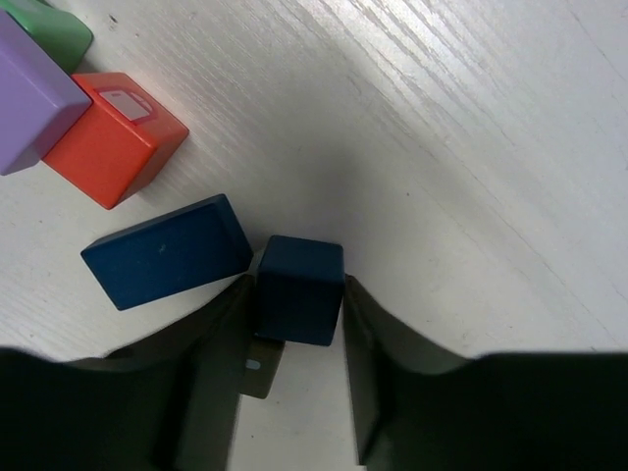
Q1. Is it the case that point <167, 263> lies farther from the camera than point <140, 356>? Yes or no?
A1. yes

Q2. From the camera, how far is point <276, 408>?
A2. Depth: 0.196m.

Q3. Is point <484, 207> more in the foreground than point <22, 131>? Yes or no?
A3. no

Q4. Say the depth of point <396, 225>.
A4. 0.152m.

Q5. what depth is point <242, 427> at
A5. Estimated at 0.203m.

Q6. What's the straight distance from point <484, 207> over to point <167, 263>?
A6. About 0.124m.

